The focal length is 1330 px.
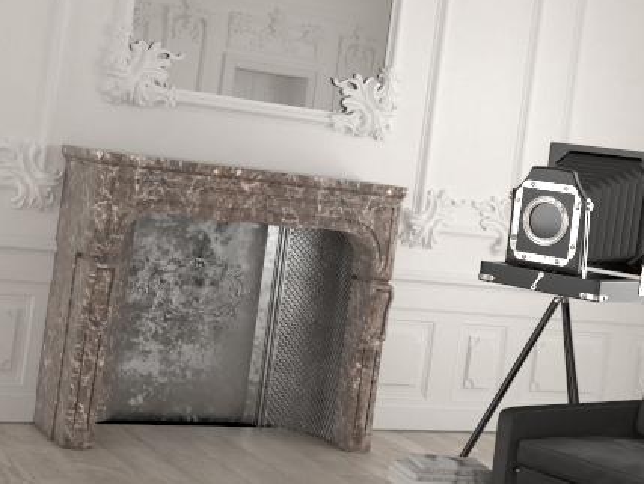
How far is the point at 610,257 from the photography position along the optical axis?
17.1 feet

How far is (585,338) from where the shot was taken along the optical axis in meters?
7.41

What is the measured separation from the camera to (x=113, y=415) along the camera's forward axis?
20.6 ft

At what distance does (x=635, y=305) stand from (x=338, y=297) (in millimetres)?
2009

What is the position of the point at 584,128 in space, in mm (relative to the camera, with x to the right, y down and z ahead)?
(1428, -618, 7241)

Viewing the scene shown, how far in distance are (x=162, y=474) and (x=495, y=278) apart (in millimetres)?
1538

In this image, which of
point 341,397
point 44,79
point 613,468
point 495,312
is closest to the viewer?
point 613,468

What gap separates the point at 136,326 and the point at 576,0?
2.93 metres

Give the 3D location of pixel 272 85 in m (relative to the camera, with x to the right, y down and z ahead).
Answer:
(-0.24, -0.75, 6.34)

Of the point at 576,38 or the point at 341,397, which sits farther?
the point at 576,38

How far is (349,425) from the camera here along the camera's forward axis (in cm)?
625

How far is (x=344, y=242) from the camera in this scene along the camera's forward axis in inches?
252

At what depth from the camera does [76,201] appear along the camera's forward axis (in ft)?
18.8

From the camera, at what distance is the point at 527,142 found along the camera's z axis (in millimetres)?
7034

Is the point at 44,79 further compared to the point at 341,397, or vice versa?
the point at 341,397

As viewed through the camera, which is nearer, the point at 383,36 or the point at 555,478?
the point at 555,478

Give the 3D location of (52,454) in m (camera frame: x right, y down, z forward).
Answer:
(-1.09, 0.85, 5.48)

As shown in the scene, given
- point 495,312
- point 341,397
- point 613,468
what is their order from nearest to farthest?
point 613,468 → point 341,397 → point 495,312

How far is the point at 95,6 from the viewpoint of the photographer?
5.88 meters

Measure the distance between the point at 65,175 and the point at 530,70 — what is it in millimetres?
2576

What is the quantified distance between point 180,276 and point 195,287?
0.31 ft

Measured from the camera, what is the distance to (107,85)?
19.5 ft

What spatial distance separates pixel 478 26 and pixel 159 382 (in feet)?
7.95
